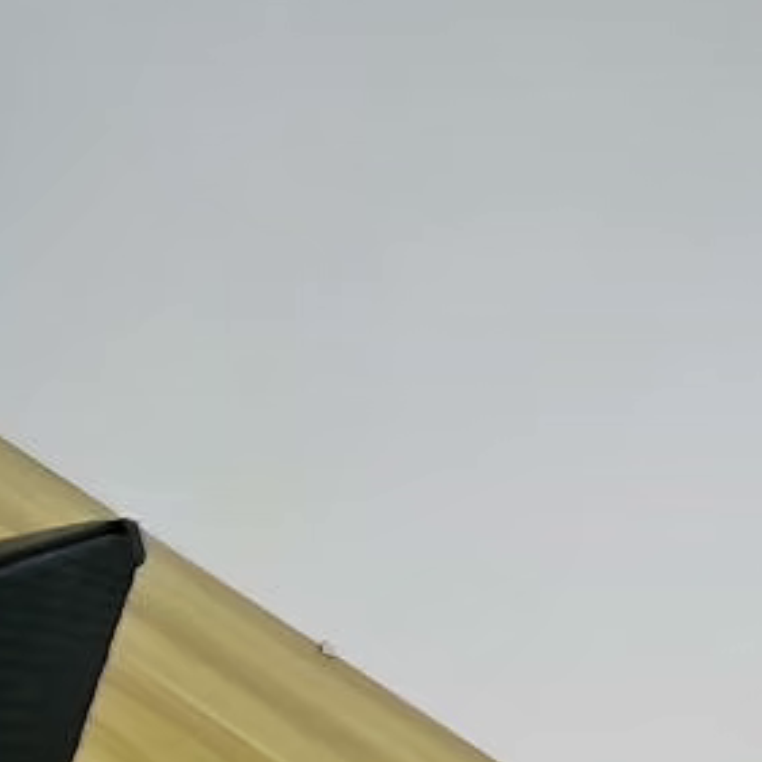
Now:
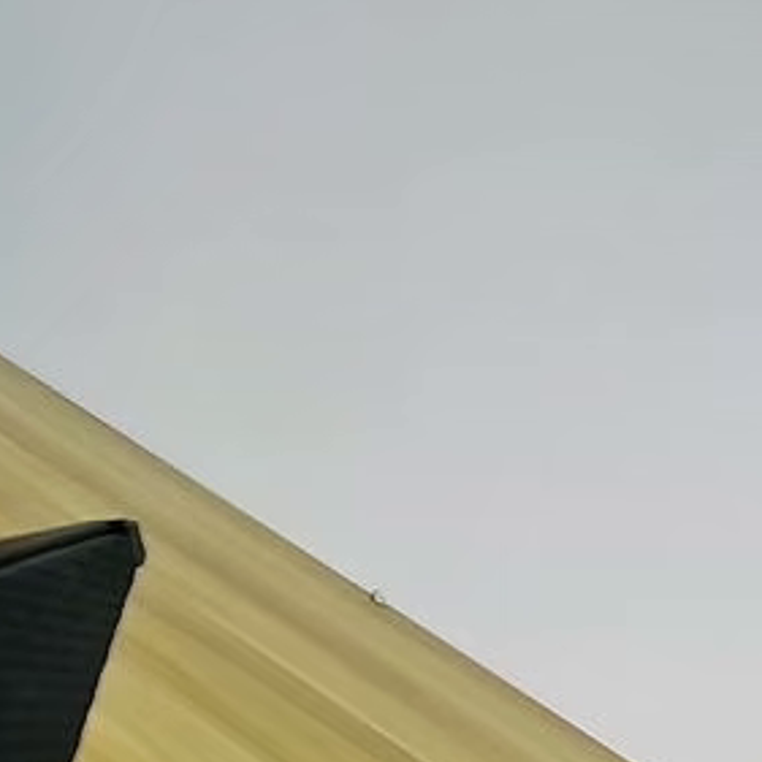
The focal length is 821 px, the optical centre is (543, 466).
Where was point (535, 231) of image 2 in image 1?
[488, 286]
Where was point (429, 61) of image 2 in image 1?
[386, 119]
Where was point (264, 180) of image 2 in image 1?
[220, 231]
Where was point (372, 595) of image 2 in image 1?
[321, 646]
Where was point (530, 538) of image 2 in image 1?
[481, 589]
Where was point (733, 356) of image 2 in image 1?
[681, 411]
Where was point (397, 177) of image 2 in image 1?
[353, 231]
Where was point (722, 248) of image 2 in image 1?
[670, 305]
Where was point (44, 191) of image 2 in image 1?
out of view
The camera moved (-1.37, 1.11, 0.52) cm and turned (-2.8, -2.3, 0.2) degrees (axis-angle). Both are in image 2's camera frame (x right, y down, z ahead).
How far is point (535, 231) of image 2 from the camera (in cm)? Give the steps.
Same point in image 1: (488, 286)
Lens distortion: small
Without the rotation = (488, 286) rotated by (2.8, 2.3, -0.2) degrees = (520, 244)
Parallax in x = 520 - 535 = -15 px
Pixels from centre = 520 - 543 = -23 px
Depth = (focal length * move right - pixels from centre * move ahead) / parallax = (821 * (-1.37) - (-23) * 0.52) / (-15) = (-1124.77 - (-11.96)) / (-15) = -1112.81 / (-15) = 74.2 cm
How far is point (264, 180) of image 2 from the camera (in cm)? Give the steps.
Same point in image 1: (220, 231)
Lens distortion: small
Without the rotation = (220, 231) rotated by (2.8, 2.3, -0.2) degrees = (252, 192)
Parallax in x = 252 - 264 = -12 px
Pixels from centre = 252 - 543 = -291 px
Depth = (focal length * move right - pixels from centre * move ahead) / parallax = (821 * (-1.37) - (-291) * 0.52) / (-12) = (-1124.77 - (-151.32)) / (-12) = -973.45 / (-12) = 81.1 cm
